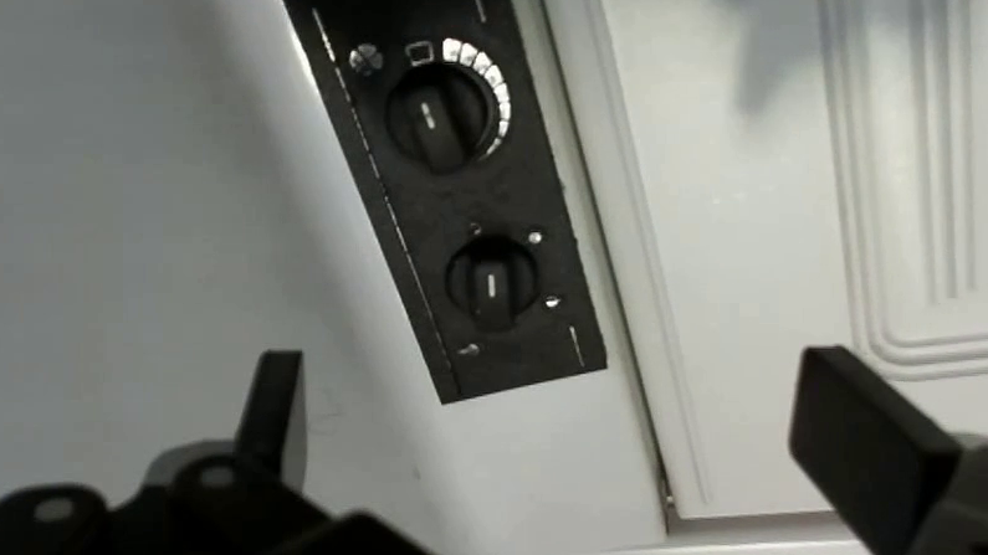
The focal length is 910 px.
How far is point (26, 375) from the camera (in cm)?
17.7
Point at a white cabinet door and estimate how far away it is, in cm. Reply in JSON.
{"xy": [741, 240], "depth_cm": 24.4}
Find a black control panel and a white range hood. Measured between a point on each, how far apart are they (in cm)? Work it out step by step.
Black control panel: pixel (455, 203), depth ≈ 23.8 cm
White range hood: pixel (22, 155), depth ≈ 17.5 cm
Gap in the image plane ≈ 8.8 cm
Depth gap = 23.8 − 17.5 = 6.3 cm
Total distance = √(gap in the image plane² + depth gap²) = √(8.8² + 6.3²) = 10.8 cm
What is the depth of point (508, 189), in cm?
23.6
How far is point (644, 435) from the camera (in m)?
0.283
